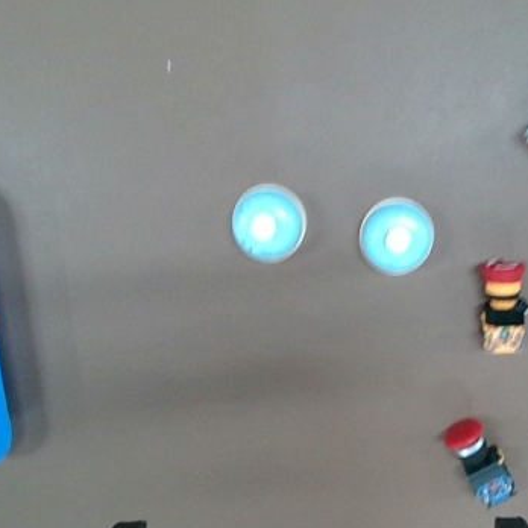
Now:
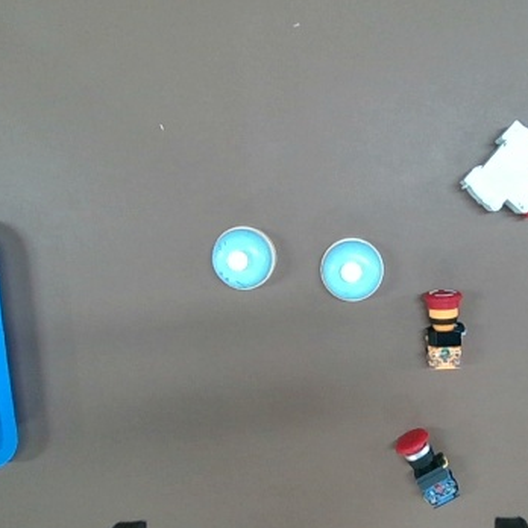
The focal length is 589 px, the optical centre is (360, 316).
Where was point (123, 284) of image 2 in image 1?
[128, 254]
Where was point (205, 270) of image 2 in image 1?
[224, 239]
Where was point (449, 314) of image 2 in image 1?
[510, 289]
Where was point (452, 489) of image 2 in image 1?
[508, 487]
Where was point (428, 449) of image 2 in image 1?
[482, 444]
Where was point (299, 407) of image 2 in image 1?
[333, 395]
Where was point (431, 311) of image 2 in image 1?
[489, 286]
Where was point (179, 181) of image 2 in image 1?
[191, 131]
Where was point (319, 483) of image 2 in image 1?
[355, 479]
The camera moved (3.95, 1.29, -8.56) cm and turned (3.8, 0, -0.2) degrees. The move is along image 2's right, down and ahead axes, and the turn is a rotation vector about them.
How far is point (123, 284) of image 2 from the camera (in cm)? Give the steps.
Same point in image 1: (128, 254)
Lens distortion: small
With the camera's turn undone = (128, 254) rotated by (-3.8, 0, 0.2) degrees = (129, 292)
Shift in y = 292 - 284 = 8 px, too small to triangulate
Depth ≈ 61.5 cm
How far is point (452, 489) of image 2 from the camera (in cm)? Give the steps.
Same point in image 1: (508, 487)
Lens distortion: small
With the camera's turn undone = (508, 487) rotated by (-3.8, 0, 0.2) degrees = (511, 531)
Shift in x = 511 - 452 = 59 px
Pixels from centre = 511 - 360 = 151 px
Depth = (focal length × move right - pixels from centre × move ahead) / shift = (589 × 3.95 - 151 × (-8.56)) / 59 = (2326.55 - (-1292.56)) / 59 = 3619.11 / 59 = 61.3 cm
